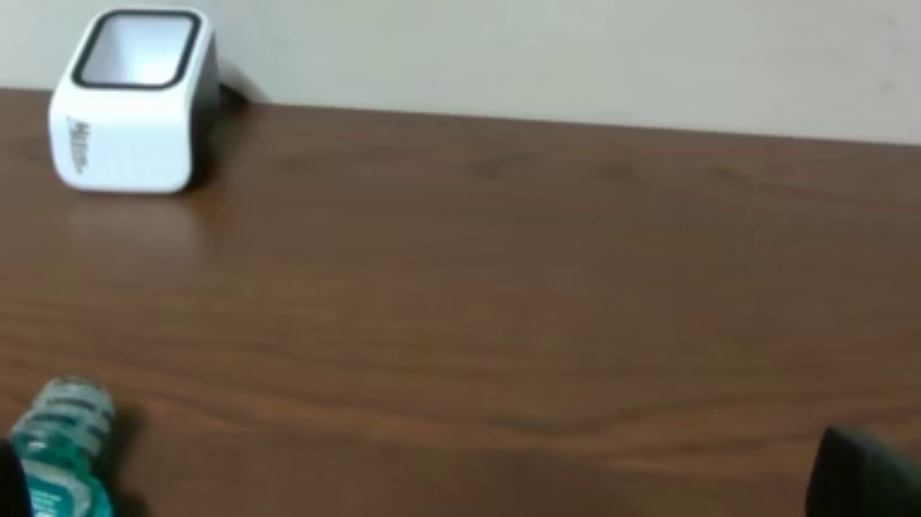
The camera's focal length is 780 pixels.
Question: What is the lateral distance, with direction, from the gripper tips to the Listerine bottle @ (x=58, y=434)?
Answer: Best guess: 12.6 cm left.

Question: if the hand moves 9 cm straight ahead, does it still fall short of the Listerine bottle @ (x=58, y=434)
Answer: yes

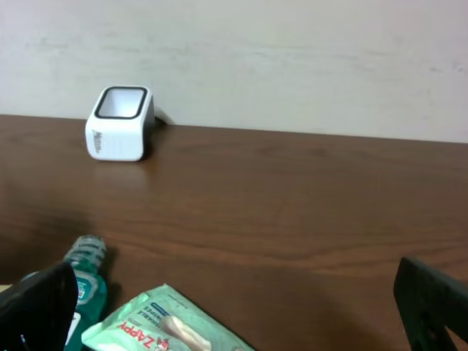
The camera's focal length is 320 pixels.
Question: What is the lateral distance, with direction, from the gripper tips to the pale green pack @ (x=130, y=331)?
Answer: Best guess: 6.9 cm left.

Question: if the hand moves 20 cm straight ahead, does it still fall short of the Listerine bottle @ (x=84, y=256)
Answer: no

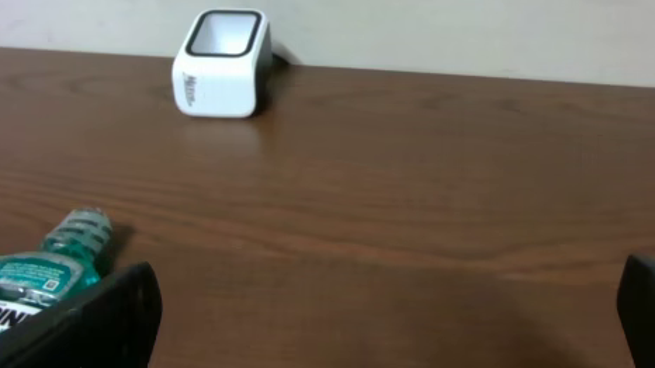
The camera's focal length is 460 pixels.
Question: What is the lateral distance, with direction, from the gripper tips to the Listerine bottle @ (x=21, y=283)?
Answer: Best guess: 19.3 cm left.

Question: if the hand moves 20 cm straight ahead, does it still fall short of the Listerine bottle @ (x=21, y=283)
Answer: no

